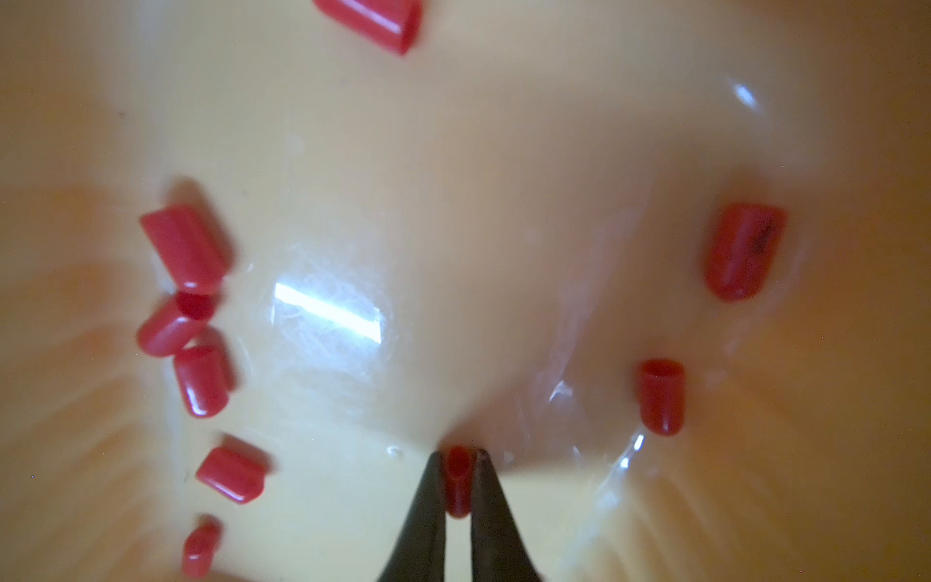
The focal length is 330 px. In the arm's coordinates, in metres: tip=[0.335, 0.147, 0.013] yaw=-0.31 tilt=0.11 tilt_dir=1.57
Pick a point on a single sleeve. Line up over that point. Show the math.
Single sleeve: pixel (457, 499)
Spot straight below the gripper: (458, 471)
Gap right in the picture: about 0.000 m
Gap up in the picture: about 0.000 m
Picture right, in the arm's axes = (cos(yaw), sin(yaw)) = (cos(-0.31), sin(-0.31)) = (0.952, -0.305)
Picture up, in the arm's axes = (-sin(yaw), cos(yaw)) = (0.305, 0.952)
Move = gap right * picture right + gap up * picture up = 0.000 * (0.952, -0.305) + 0.000 * (0.305, 0.952) = (0.000, 0.000) m
Target = tip + move = (0.335, 0.147) + (0.000, 0.000) = (0.335, 0.147) m
Length of the move = sqrt(0.000^2 + 0.000^2) = 0.000 m
Lined up before the move (within 0.02 m)? 0.000 < 0.02, so yes
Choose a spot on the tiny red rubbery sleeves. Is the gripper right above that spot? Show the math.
Tiny red rubbery sleeves: pixel (200, 380)
Spot straight below the gripper: (458, 471)
Gap right in the picture: about -0.064 m
Gap up in the picture: about 0.031 m
Picture right, in the arm's axes = (cos(yaw), sin(yaw)) = (cos(-0.31), sin(-0.31)) = (0.952, -0.305)
Picture up, in the arm's axes = (-sin(yaw), cos(yaw)) = (0.305, 0.952)
Move = gap right * picture right + gap up * picture up = -0.064 * (0.952, -0.305) + 0.031 * (0.305, 0.952) = (-0.051, 0.049) m
Target = tip + move = (0.335, 0.147) + (-0.051, 0.049) = (0.284, 0.196) m
Length of the move = sqrt((-0.051)^2 + 0.049^2) = 0.071 m
Lined up (within 0.02 m)? 0.071 >= 0.02, so no
